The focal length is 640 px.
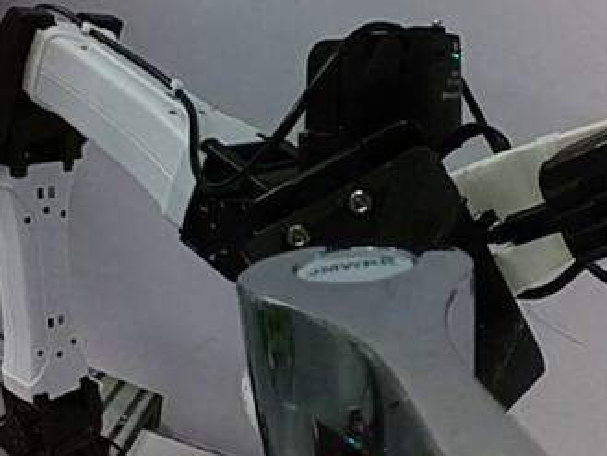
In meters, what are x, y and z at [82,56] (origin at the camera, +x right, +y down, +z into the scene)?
(-0.137, -0.101, 0.364)

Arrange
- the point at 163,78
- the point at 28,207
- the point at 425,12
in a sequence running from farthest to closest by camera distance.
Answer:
the point at 425,12 → the point at 28,207 → the point at 163,78

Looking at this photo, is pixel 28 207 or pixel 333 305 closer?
pixel 333 305

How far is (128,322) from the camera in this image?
0.715 metres

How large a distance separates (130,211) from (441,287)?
2.052ft

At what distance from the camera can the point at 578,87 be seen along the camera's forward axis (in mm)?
542

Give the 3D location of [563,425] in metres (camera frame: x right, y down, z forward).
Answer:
(0.287, 0.229, 0.656)

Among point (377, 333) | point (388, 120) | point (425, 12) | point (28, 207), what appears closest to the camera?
point (377, 333)

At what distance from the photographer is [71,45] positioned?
36.9 centimetres

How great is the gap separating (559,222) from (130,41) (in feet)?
1.721

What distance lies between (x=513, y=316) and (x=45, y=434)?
0.436 metres

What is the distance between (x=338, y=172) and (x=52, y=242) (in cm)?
33.6

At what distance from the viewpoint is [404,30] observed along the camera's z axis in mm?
255

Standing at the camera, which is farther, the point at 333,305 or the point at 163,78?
the point at 163,78

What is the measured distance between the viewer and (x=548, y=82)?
0.546 m

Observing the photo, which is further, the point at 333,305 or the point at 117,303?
the point at 117,303

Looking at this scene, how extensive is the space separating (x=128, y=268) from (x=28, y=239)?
24.5cm

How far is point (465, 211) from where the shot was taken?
18.8 cm

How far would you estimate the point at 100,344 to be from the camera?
2.409 ft

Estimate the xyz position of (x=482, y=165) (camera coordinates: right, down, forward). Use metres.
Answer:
(0.060, -0.021, 0.208)

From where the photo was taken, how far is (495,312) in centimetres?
19.1

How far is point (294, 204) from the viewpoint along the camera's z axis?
20.9 cm
